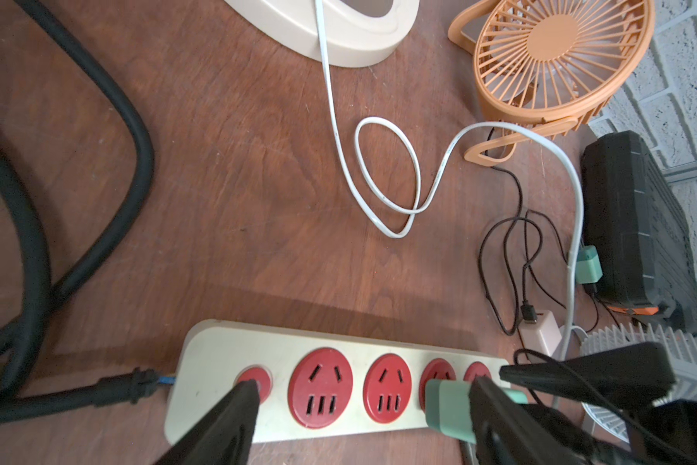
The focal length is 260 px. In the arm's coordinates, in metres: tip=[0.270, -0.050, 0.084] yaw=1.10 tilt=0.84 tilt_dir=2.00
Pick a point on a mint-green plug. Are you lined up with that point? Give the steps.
Mint-green plug: pixel (446, 405)
Going straight down, the gripper lands at: (314, 357)
Gap right in the image ≈ 0.084 m
Gap up in the image ≈ -0.037 m
Image right, in the arm's axes = (cos(yaw), sin(yaw)) = (cos(1.10), sin(1.10)) = (0.454, 0.891)
Image up, in the arm's axes = (-sin(yaw), cos(yaw)) = (-0.891, 0.454)
Move = gap right × image right + gap up × image up = 0.084 × (0.454, 0.891) + (-0.037) × (-0.891, 0.454) = (0.071, 0.058) m
Target = tip + move = (0.270, -0.050) + (0.071, 0.058) = (0.341, 0.008) m
Distance to move = √(0.071² + 0.058²) = 0.092 m
Lined up (within 0.02 m)? 0.092 ≥ 0.02, so no
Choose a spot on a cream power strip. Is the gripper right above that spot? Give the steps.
Cream power strip: pixel (225, 353)
Going straight down, the gripper lands at: (314, 357)
Gap right in the image ≈ -0.041 m
Gap up in the image ≈ 0.007 m
Image right, in the arm's axes = (cos(yaw), sin(yaw)) = (cos(1.10), sin(1.10)) = (0.454, 0.891)
Image up, in the arm's axes = (-sin(yaw), cos(yaw)) = (-0.891, 0.454)
Move = gap right × image right + gap up × image up = -0.041 × (0.454, 0.891) + 0.007 × (-0.891, 0.454) = (-0.025, -0.033) m
Target = tip + move = (0.270, -0.050) + (-0.025, -0.033) = (0.245, -0.083) m
Distance to move = √((-0.025)² + (-0.033)²) = 0.041 m
Lined up (within 0.02 m)? 0.041 ≥ 0.02, so no
